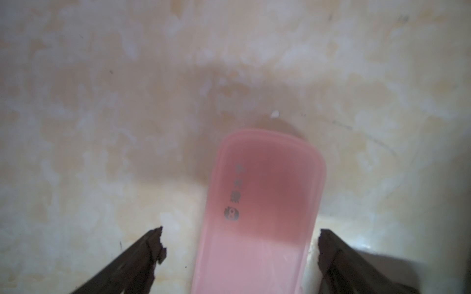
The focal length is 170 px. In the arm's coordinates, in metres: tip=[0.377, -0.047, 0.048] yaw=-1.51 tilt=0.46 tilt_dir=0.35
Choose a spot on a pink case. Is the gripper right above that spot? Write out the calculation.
Pink case: at (259, 216)
Going straight down, the gripper lands at: (244, 211)
Gap right in the picture ≈ 0.013 m
Gap up in the picture ≈ -0.004 m
Picture right, in the arm's axes = (cos(yaw), sin(yaw)) = (cos(-1.51), sin(-1.51)) = (0.061, -0.998)
Picture up, in the arm's axes = (-sin(yaw), cos(yaw)) = (0.998, 0.061)
Move = gap right × picture right + gap up × picture up = 0.013 × (0.061, -0.998) + (-0.004) × (0.998, 0.061) = (-0.003, -0.013) m
Goal = tip + move = (0.377, -0.047) + (-0.003, -0.013) = (0.374, -0.060) m
Distance to move = √((-0.003)² + (-0.013)²) = 0.013 m
Lined up (within 0.02 m)? 0.013 < 0.02, so yes
